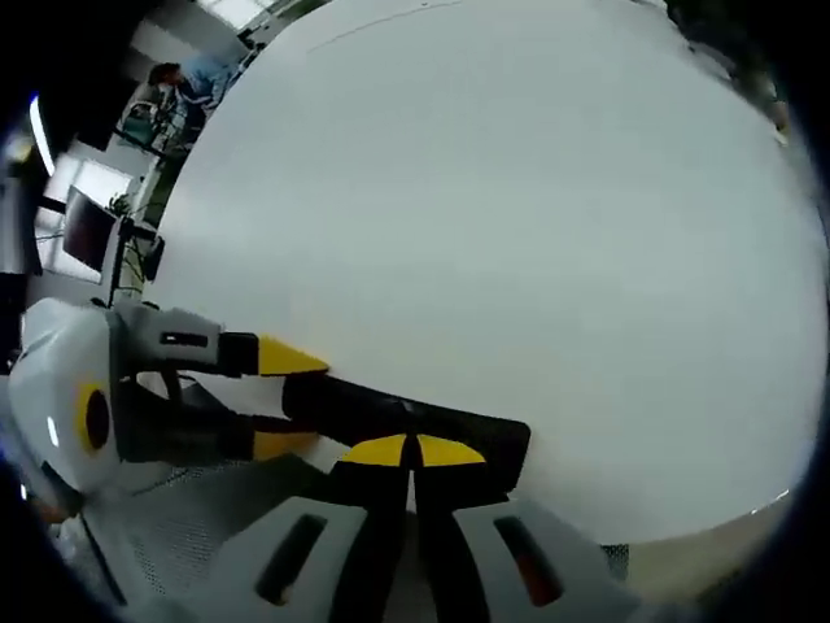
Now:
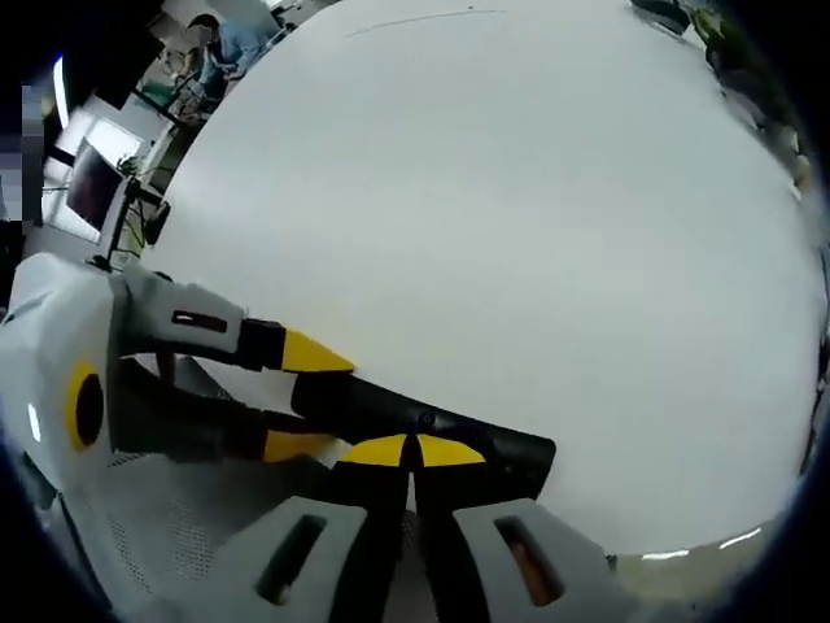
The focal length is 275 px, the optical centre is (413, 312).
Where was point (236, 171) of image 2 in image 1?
[220, 197]
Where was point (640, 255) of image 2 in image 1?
[608, 222]
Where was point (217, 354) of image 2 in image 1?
[202, 367]
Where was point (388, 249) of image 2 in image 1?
[354, 254]
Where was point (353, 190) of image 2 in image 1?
[320, 201]
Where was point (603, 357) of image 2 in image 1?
[577, 335]
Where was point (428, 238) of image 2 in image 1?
[389, 237]
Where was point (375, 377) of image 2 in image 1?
[352, 376]
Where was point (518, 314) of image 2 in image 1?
[480, 301]
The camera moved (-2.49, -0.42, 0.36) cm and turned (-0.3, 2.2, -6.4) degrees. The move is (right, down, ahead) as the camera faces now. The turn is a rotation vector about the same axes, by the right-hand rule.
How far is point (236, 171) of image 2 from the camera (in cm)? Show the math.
Match in image 1: (220, 197)
Lens distortion: too large to triangulate
Depth ≈ 26.8 cm
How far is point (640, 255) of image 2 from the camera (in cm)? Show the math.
Match in image 1: (608, 222)
Lens distortion: too large to triangulate
Depth ≈ 11.5 cm
